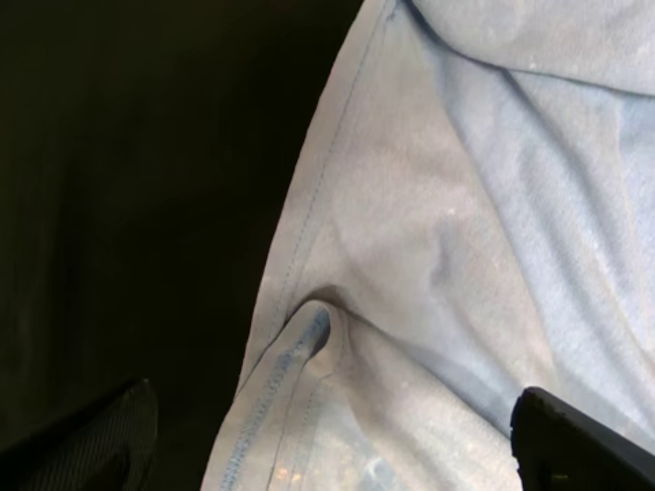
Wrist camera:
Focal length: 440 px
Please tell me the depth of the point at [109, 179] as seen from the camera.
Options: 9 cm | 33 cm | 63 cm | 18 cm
18 cm
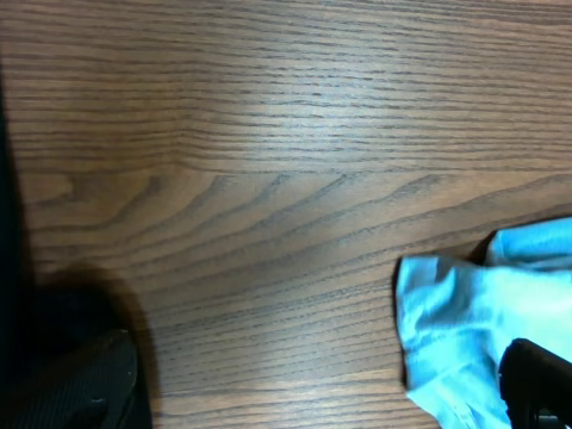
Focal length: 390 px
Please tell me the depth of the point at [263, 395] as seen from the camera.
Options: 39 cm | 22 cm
22 cm
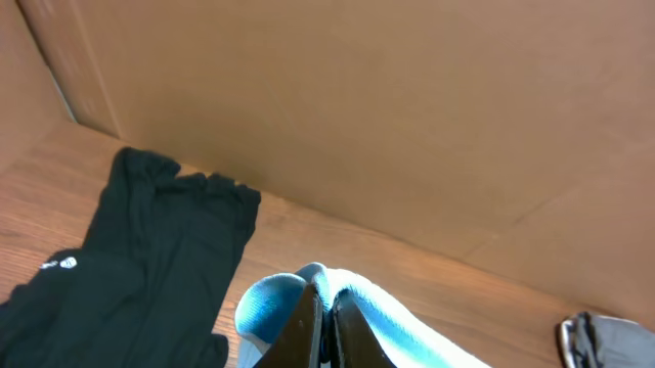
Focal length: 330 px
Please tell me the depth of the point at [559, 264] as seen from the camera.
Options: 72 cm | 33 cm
72 cm
